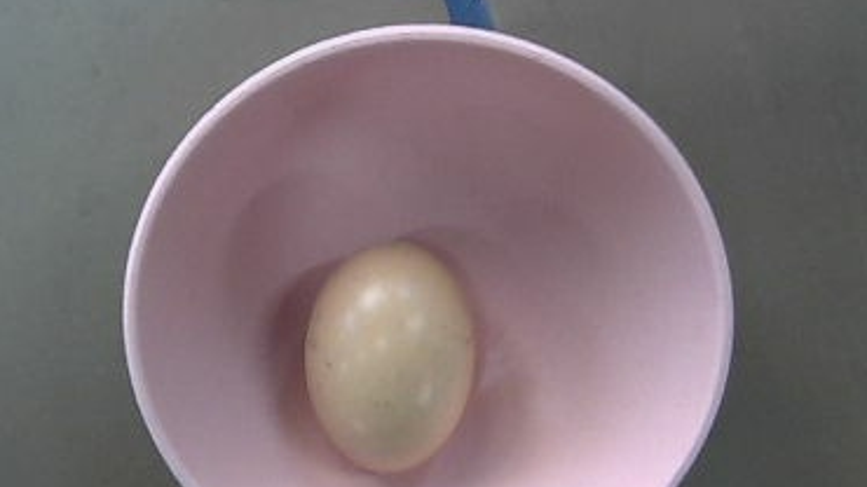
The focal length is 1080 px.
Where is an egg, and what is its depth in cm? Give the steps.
Pixel: (392, 357)
Endpoints: (390, 244), (390, 471)
Size in pixels = 471 - 244 = 227 px
Physical size: about 5.7 cm
Depth = focal length * physical size / size in pixels = 1080 * 5.7 / 227 = 27.1 cm
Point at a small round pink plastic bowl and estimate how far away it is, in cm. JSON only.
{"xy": [472, 143], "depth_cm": 27.4}
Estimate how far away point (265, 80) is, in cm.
22.9
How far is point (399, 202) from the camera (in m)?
0.286
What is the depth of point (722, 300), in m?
0.234
